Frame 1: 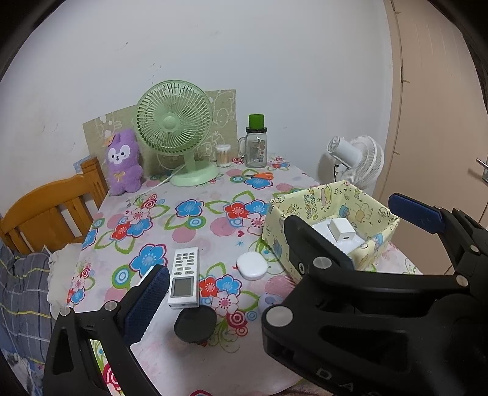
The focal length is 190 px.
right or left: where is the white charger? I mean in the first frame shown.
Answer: right
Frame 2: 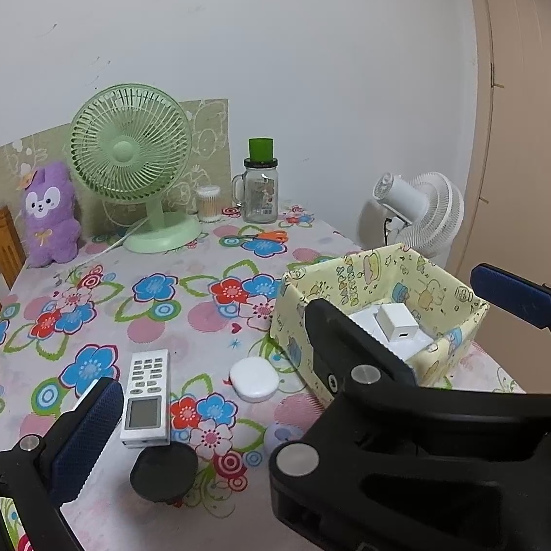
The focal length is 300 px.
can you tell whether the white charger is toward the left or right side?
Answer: right
